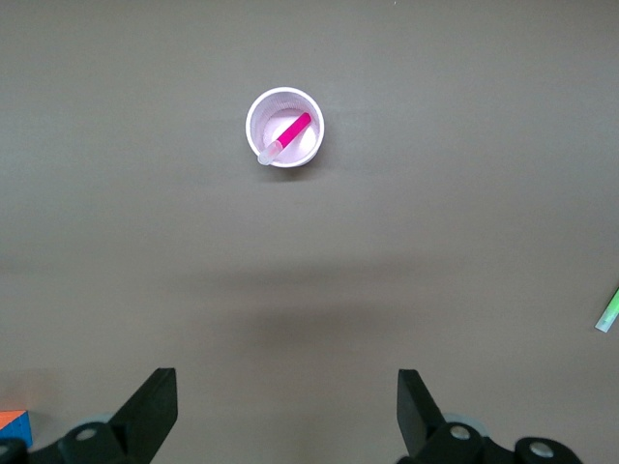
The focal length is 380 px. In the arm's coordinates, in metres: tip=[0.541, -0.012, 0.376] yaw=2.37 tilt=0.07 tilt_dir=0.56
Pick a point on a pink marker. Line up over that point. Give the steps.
Pink marker: pixel (272, 152)
Where the gripper would land: (309, 238)
Gap right in the picture ≈ -0.038 m
Gap up in the picture ≈ 0.115 m
Picture right, in the arm's axes = (cos(yaw), sin(yaw)) = (cos(2.37), sin(2.37)) = (-0.717, 0.697)
Picture up, in the arm's axes = (-sin(yaw), cos(yaw)) = (-0.697, -0.717)
Move = gap right · picture right + gap up · picture up = -0.038 · (-0.717, 0.697) + 0.115 · (-0.697, -0.717) = (-0.053, -0.109) m
New position = tip + move = (0.541, -0.012) + (-0.053, -0.109) = (0.488, -0.121) m
Length of the move = √((-0.053)² + (-0.109)²) = 0.121 m
Already lined up (within 0.02 m)? 0.121 ≥ 0.02, so no
